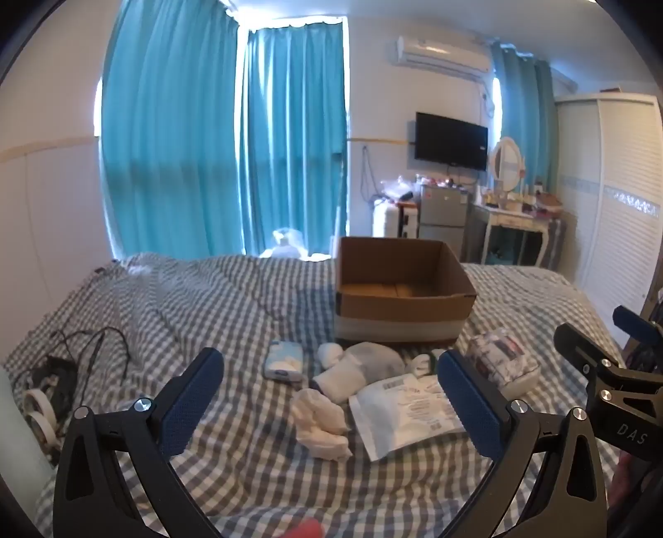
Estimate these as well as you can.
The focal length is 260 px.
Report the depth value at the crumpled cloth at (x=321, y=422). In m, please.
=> 0.244 m
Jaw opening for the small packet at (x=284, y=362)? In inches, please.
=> 2.2 in
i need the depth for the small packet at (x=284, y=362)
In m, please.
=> 0.347 m
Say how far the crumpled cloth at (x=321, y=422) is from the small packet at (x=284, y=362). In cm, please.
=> 12.2 cm
